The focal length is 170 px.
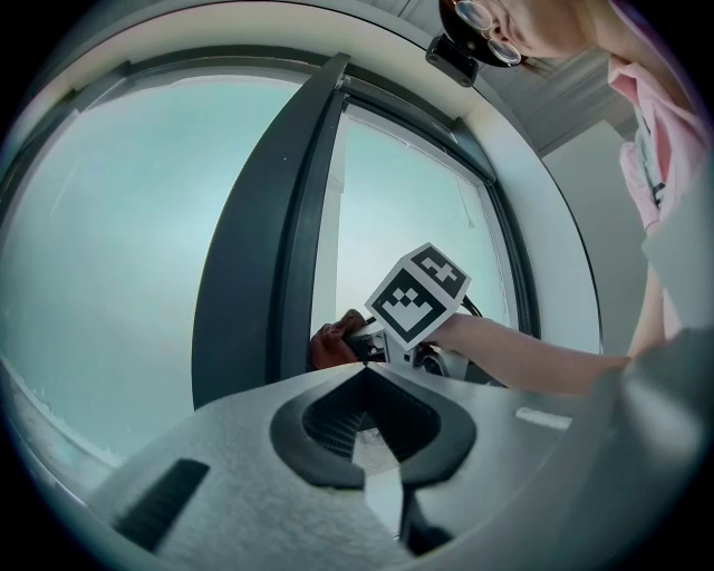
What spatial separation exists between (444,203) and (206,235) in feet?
2.168

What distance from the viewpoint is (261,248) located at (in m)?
0.162

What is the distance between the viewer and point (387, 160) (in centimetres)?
46.4

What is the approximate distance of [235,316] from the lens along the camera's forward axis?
0.453ft

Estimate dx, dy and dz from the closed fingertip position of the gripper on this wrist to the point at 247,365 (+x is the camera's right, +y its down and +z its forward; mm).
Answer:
(-116, 24, 22)

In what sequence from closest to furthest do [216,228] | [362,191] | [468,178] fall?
1. [216,228]
2. [362,191]
3. [468,178]

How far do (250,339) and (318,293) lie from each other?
0.158 meters

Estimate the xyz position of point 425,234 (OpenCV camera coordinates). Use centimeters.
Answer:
(17.6, -13.5, 44.4)

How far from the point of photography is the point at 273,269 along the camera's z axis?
16.3 cm

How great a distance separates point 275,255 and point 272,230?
0.031 metres

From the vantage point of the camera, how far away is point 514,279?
56.4cm

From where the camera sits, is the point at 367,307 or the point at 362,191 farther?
the point at 362,191

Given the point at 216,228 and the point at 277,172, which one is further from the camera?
the point at 277,172

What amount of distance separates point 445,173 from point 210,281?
0.840m

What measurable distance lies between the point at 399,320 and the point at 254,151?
0.290m

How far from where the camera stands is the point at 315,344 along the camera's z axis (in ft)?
0.708

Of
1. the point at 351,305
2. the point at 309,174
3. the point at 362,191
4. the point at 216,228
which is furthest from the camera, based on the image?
the point at 362,191

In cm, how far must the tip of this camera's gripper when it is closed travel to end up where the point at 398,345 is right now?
6.6

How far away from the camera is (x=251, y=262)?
0.507 feet

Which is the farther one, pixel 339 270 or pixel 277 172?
pixel 339 270

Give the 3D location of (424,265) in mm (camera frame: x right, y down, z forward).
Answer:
(54, -15, 142)

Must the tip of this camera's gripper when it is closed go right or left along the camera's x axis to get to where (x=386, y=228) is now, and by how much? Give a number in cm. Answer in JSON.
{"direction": "right", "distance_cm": 5.0}

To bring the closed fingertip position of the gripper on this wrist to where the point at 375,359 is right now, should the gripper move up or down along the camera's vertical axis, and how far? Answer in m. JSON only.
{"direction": "down", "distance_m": 0.046}

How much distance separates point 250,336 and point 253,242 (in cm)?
9.6

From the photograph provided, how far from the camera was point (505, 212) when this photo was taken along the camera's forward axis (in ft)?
2.055

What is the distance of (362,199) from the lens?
38.1 centimetres

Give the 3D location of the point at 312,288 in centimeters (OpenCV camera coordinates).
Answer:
(-6.2, 0.6, 20.9)
